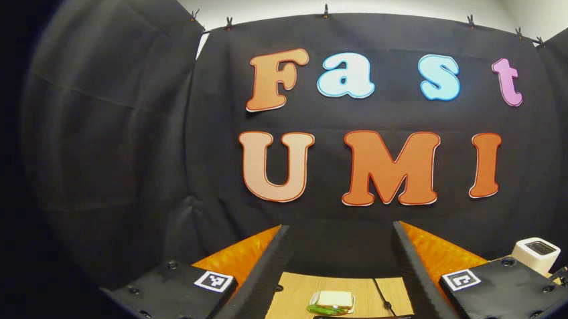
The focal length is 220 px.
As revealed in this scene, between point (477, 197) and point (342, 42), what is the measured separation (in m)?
0.890

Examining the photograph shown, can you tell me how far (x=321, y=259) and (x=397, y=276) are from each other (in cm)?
30.6

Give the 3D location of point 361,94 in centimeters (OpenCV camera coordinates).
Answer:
(26.9, -26.0, 68.8)

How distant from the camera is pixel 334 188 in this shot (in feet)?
2.377

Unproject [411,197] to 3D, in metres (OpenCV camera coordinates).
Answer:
(0.421, 0.164, 0.627)

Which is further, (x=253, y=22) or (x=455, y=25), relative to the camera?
(x=253, y=22)

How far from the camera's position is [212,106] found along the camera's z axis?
34.34 inches

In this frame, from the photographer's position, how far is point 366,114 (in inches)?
26.87

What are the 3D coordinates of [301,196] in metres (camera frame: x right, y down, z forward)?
(0.060, 0.152, 0.764)

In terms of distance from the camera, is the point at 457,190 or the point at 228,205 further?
the point at 228,205

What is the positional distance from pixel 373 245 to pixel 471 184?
44.4 cm

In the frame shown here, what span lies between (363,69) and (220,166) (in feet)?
2.350

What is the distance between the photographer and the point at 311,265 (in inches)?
29.50

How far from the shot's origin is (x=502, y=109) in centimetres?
48.5

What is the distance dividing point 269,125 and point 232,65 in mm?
388

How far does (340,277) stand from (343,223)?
277mm

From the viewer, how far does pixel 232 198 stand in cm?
86.4

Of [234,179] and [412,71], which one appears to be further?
[234,179]

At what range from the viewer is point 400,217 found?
0.643 m

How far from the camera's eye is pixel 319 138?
739 millimetres

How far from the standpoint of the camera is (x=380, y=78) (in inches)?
26.18
